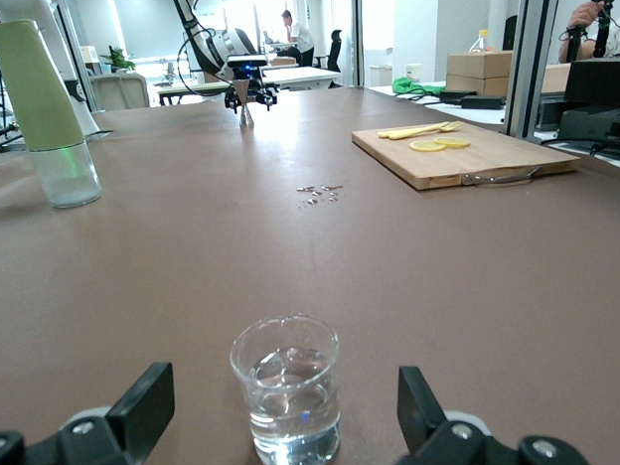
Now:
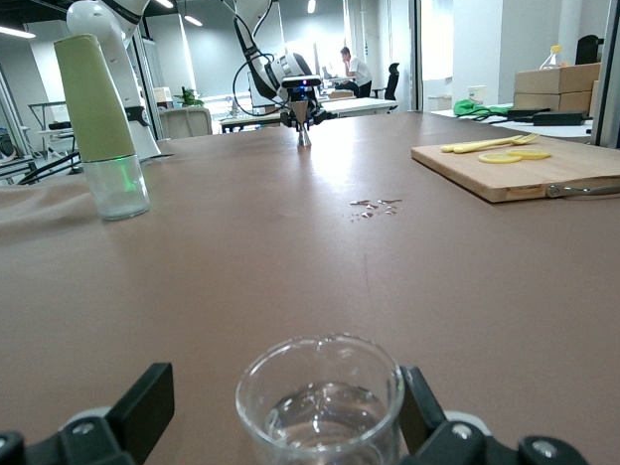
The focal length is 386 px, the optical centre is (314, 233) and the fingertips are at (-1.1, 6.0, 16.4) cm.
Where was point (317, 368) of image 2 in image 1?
[282, 338]
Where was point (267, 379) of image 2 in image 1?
[249, 347]
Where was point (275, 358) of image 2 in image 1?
[253, 333]
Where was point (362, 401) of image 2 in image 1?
[313, 359]
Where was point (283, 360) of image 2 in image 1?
[258, 334]
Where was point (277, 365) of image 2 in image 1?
[255, 337]
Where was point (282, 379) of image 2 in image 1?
[259, 346]
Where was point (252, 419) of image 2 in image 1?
[242, 373]
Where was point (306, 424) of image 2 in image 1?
[276, 377]
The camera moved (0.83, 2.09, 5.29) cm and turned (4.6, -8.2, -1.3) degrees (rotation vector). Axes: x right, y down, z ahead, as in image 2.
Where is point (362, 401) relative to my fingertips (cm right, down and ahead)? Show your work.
Same point in image 1: (313, 359)
Lens distortion: small
With the camera's turn undone = (313, 359) rotated by (-4.6, 8.2, 1.3) degrees = (366, 396)
Disparity in y = 396 - 401 = -5 px, too small to triangulate
Estimated depth: about 17.3 cm
Right of the camera = (x - centre x) * depth / focal length = (362 - 314) * 17.3 / 386 = 2.2 cm
Down from the camera = (y - centre y) * depth / focal length = (401 - 233) * 17.3 / 386 = 7.5 cm
Offset = (right, down, depth) - fingertips = (2.2, 7.5, 17.3) - (-1.1, 6.0, 16.4) = (3.3, 1.5, 0.9) cm
Is that point where the fingertips would close? maybe
